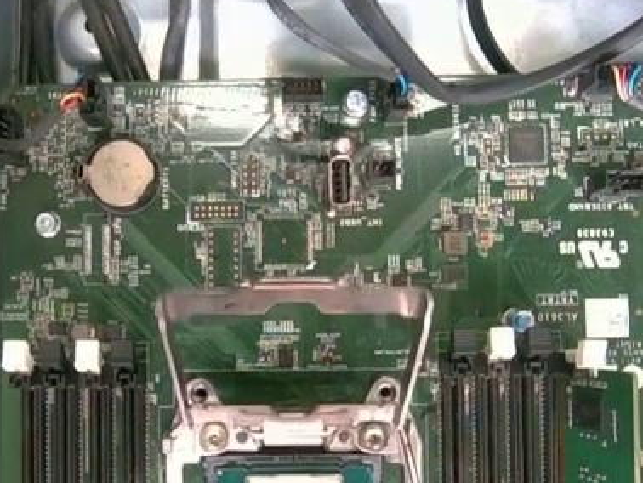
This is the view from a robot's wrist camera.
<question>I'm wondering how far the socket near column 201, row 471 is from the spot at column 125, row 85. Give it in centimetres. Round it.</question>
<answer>12 cm</answer>
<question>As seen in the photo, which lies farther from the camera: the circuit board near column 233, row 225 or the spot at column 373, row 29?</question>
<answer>The circuit board near column 233, row 225</answer>
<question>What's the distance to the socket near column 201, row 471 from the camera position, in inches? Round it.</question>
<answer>8 in</answer>
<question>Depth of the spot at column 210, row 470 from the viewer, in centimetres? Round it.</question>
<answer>19 cm</answer>
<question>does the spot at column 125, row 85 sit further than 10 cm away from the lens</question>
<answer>Yes</answer>
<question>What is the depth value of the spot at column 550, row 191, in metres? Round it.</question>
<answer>0.21 m</answer>
